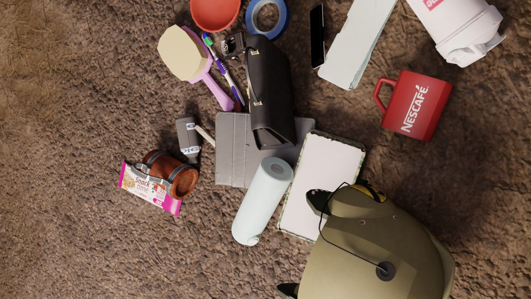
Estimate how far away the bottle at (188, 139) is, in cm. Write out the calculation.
Edge pixels: (184, 114), (193, 164)
Physical span across the line of sight ≈ 11.4 cm
Apparent span = √((193 − 184)² + (164 − 114)²) = 51 px
Focal length ≈ 380 px
Distance from the camera = focal length × physical span ÷ apparent span = 380 × 11.4 ÷ 51 = 84.9 cm
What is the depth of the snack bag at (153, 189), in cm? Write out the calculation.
Edge pixels: (120, 173), (181, 204)
Physical span across the line of sight ≈ 16.8 cm
Apparent span = √((181 − 120)² + (204 − 173)²) = 68 px
Distance from the camera = focal length × physical span ÷ apparent span = 380 × 16.8 ÷ 68 = 93.9 cm
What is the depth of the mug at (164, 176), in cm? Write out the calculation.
Edge pixels: (133, 163), (187, 195)
Physical span across the line of sight ≈ 14.1 cm
Apparent span = √((187 − 133)² + (195 − 163)²) = 63 px
Distance from the camera = focal length × physical span ÷ apparent span = 380 × 14.1 ÷ 63 = 85.0 cm
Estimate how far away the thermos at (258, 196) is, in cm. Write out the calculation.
Edge pixels: (281, 158), (239, 243)
Physical span across the line of sight ≈ 18.6 cm
Apparent span = √((281 − 239)² + (243 − 158)²) = 95 px
Distance from the camera = focal length × physical span ÷ apparent span = 380 × 18.6 ÷ 95 = 74.4 cm
